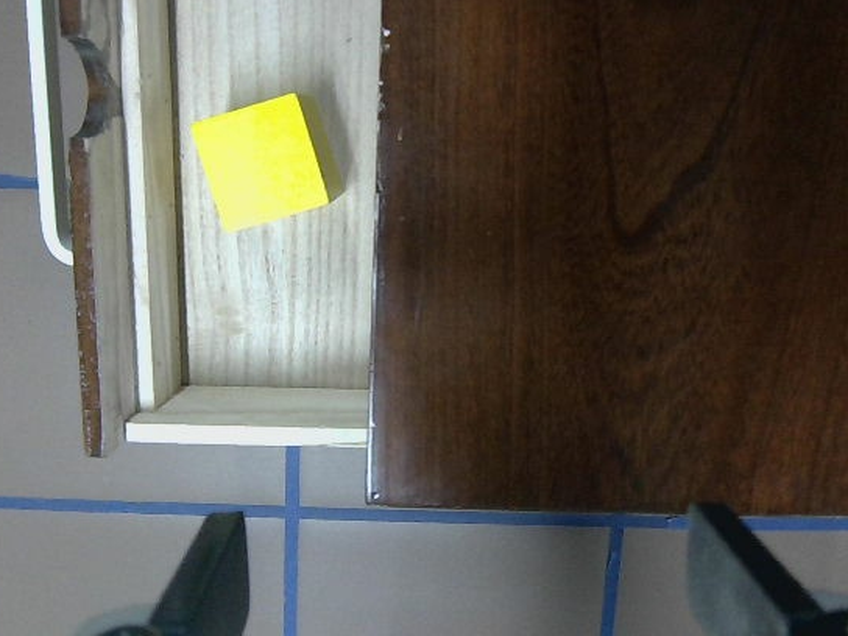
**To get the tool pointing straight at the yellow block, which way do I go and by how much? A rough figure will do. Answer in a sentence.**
In the plane at right angles to the fingers, the tool must move to align with the yellow block by 0.07 meters left and 0.09 meters up.

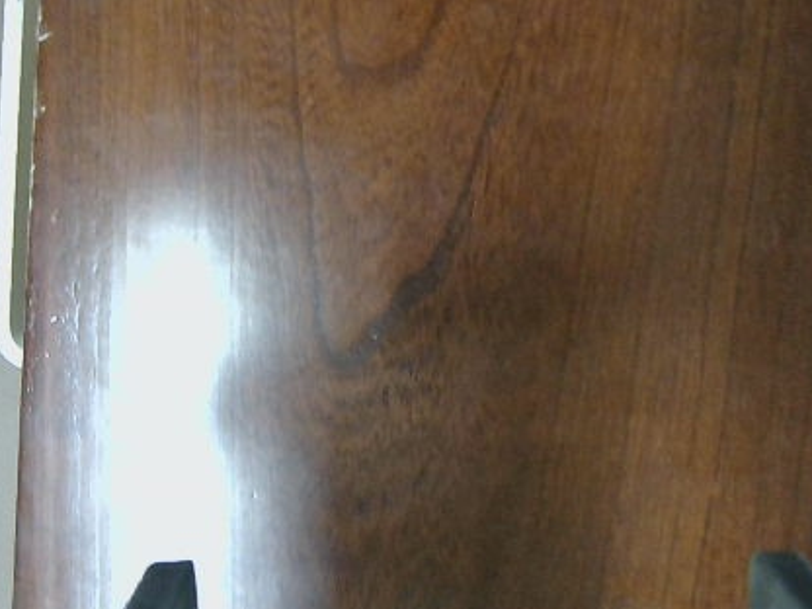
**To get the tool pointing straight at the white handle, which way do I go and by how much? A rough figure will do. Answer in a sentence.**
In the plane at right angles to the fingers, the tool must move to align with the white handle by 0.16 meters left and 0.12 meters up.

